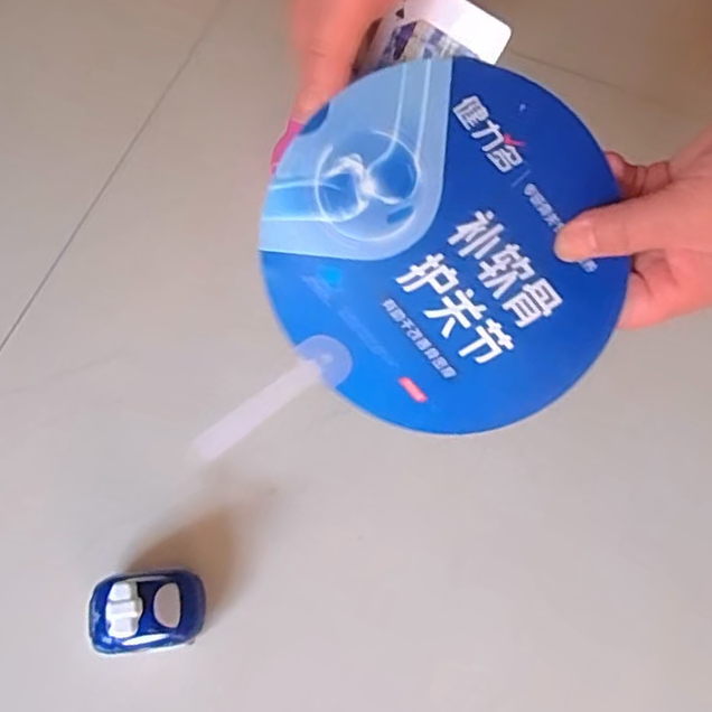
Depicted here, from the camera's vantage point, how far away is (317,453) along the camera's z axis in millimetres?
557

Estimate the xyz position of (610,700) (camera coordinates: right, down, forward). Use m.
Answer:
(0.206, 0.279, 0.550)

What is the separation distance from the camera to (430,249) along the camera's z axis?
309mm

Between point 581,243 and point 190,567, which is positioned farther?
point 190,567

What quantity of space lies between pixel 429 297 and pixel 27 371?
413mm

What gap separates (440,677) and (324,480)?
17.5 cm

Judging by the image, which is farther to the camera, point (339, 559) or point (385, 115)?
point (339, 559)

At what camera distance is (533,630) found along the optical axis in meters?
0.551

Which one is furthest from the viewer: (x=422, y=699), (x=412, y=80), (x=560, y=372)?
(x=422, y=699)

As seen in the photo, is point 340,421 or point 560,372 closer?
point 560,372

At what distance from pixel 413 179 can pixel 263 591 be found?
357 mm

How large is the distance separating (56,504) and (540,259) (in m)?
0.441

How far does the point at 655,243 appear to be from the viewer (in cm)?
29.2

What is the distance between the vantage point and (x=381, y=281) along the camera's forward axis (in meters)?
0.314

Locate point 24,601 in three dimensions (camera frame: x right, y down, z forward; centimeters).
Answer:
(-26.1, 19.3, 53.4)

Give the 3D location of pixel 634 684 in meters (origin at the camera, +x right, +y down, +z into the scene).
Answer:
(0.233, 0.275, 0.568)

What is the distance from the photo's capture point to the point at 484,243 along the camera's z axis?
31.1cm

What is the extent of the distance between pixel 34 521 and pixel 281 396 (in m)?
0.315

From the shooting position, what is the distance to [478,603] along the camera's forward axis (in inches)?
21.36

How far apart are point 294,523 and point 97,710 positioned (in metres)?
0.212

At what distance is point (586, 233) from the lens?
0.309 m

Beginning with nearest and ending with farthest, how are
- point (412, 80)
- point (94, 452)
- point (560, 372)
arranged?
point (412, 80), point (560, 372), point (94, 452)

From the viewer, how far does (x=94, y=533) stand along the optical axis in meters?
0.555
